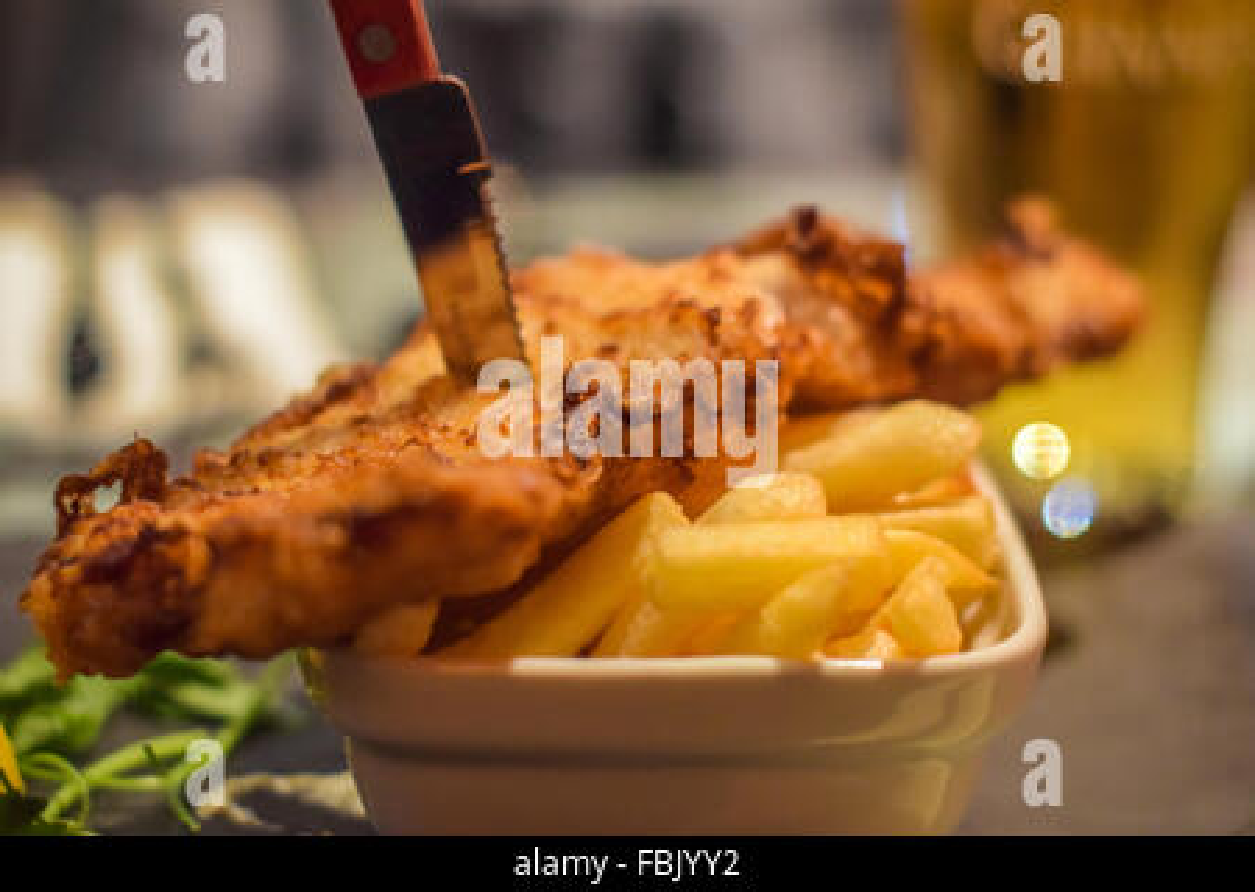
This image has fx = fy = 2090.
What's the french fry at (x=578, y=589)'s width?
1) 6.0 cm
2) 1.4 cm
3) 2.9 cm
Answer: 2
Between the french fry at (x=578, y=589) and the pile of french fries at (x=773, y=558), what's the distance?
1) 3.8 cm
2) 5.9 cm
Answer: 1
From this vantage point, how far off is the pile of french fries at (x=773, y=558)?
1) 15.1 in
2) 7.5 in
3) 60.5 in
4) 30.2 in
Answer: 1
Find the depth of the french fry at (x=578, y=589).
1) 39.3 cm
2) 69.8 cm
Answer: 1
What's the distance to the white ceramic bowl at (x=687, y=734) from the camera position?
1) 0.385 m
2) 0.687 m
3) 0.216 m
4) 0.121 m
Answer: 1
